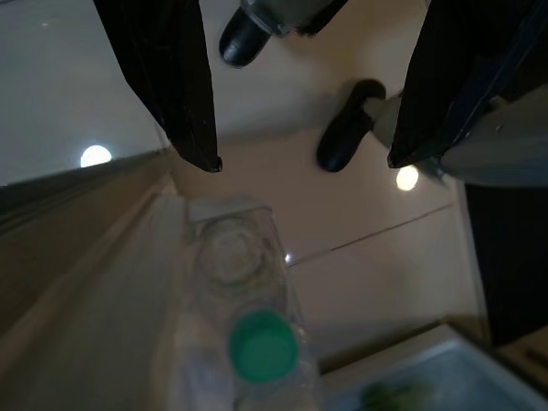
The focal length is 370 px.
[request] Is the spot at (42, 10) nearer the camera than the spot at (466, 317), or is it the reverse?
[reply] spot at (42, 10)
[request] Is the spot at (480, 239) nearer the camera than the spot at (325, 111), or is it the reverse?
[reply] spot at (325, 111)
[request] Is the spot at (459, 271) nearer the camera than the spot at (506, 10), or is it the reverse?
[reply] spot at (506, 10)
